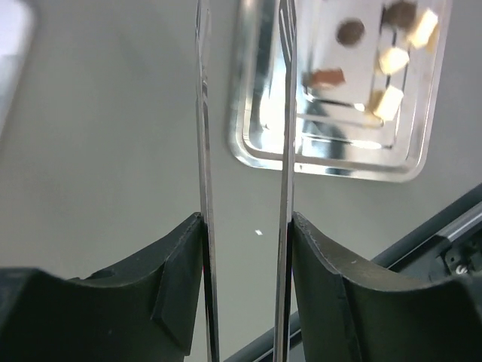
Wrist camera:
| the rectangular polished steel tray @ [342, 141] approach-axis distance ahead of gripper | 185 mm |
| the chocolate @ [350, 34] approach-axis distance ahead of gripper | 265 mm |
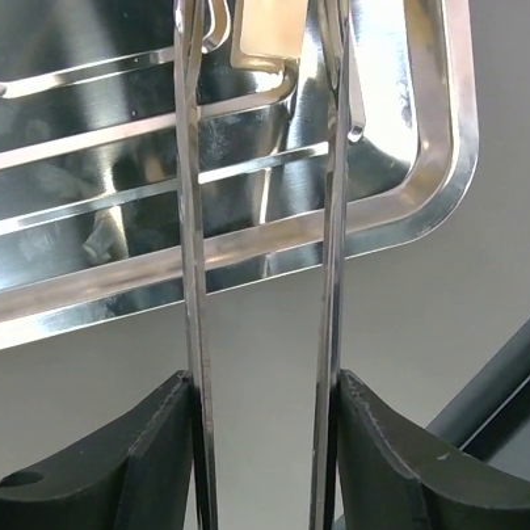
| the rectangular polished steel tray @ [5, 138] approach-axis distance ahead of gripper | 81 mm |
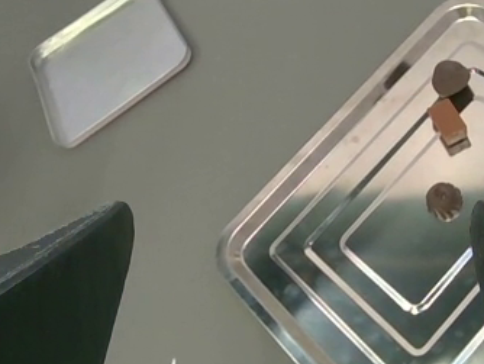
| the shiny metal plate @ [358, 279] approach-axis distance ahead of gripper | 120 mm |
